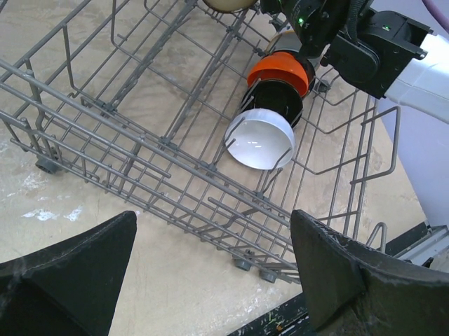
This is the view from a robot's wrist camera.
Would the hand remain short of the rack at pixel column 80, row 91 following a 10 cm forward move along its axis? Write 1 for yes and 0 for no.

1

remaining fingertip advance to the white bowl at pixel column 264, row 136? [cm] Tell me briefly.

About 27.4 cm along the axis.

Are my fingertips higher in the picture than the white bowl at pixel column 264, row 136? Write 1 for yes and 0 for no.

0.

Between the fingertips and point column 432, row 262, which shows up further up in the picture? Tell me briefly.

In the picture, the fingertips appear further up.

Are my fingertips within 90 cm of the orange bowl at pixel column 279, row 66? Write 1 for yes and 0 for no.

1

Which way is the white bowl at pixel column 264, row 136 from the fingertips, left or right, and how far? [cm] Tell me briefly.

7.1 cm to the right or so.

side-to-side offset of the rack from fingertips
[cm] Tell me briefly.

Just about 23.0 cm to the left.

